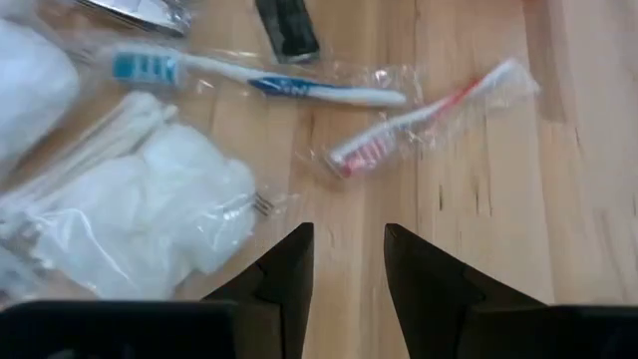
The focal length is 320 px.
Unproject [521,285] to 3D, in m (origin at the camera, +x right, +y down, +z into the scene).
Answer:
(0.125, 0.065, 0.199)

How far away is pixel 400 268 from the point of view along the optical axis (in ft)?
0.291

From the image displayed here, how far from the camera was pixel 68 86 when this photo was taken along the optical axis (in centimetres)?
13.6

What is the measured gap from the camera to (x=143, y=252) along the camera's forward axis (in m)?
0.130

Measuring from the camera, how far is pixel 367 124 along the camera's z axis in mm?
195

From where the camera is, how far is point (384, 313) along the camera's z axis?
171 mm

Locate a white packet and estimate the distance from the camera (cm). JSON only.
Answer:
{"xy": [150, 199], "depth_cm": 13.6}

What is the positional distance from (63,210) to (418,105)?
0.638 ft

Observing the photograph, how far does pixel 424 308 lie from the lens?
0.244 feet

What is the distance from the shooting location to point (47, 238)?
0.419ft

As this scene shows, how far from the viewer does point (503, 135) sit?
8.80 inches

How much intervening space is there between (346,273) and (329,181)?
5.0 cm

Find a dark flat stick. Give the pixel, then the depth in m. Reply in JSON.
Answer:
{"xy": [288, 29], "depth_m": 0.195}

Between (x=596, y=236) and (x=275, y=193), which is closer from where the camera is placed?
(x=275, y=193)

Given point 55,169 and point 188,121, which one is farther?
point 188,121

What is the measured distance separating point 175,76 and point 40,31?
56 mm

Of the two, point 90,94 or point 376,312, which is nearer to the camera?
point 90,94

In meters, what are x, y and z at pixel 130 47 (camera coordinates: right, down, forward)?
(-0.092, -0.065, 0.157)

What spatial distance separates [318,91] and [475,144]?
0.111 m
